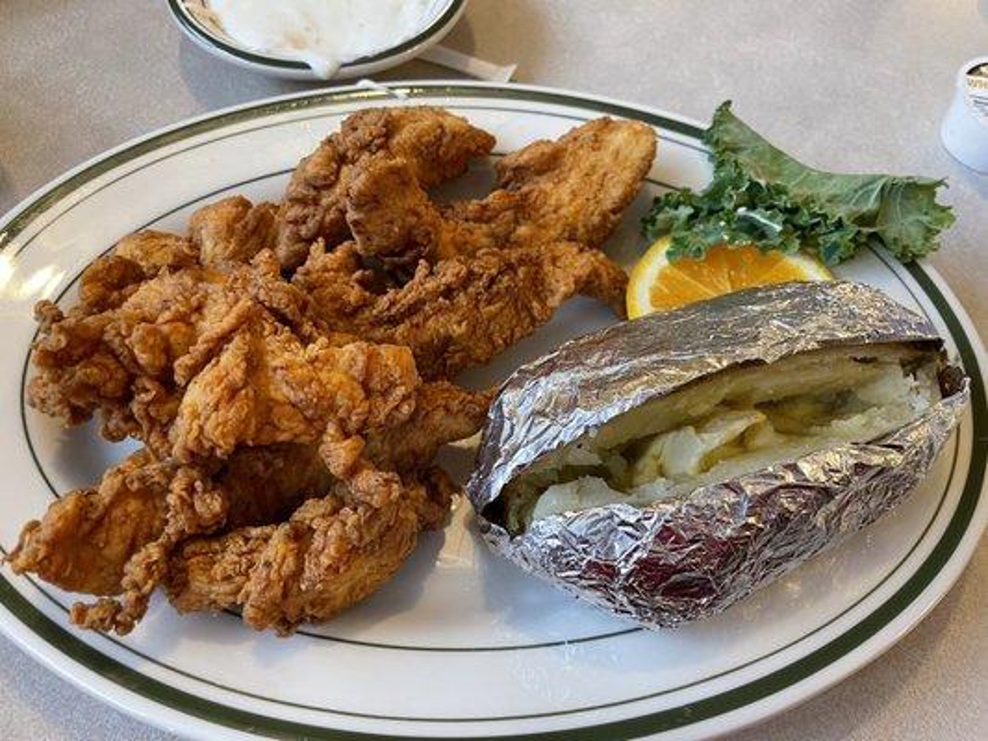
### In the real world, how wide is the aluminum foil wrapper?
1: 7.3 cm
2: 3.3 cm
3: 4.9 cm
1

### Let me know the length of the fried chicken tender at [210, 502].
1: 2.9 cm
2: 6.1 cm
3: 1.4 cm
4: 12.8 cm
4

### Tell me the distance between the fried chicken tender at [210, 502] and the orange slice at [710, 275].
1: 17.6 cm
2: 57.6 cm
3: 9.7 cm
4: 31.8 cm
1

